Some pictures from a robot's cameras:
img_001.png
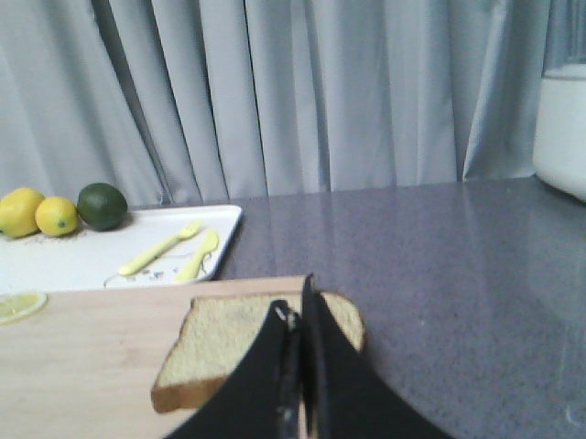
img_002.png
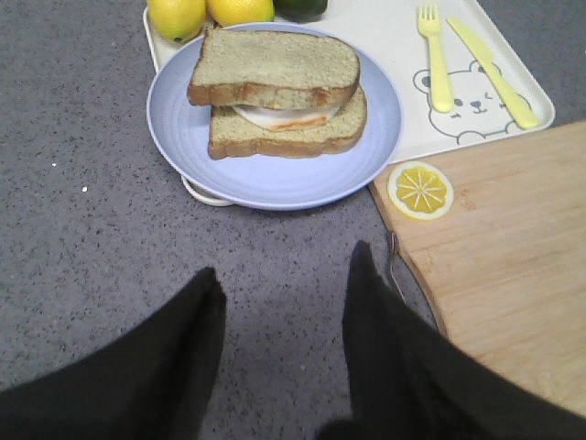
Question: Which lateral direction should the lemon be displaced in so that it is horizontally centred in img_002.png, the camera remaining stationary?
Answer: left

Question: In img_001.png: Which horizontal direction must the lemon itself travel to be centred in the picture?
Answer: right

